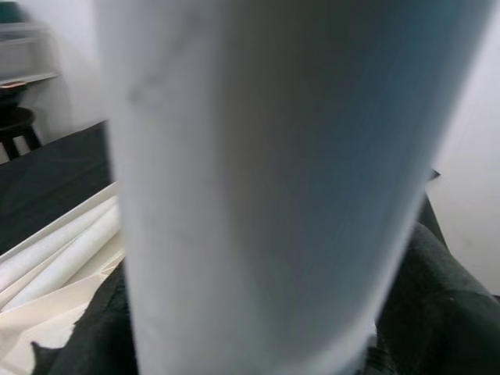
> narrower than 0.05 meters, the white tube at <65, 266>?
yes
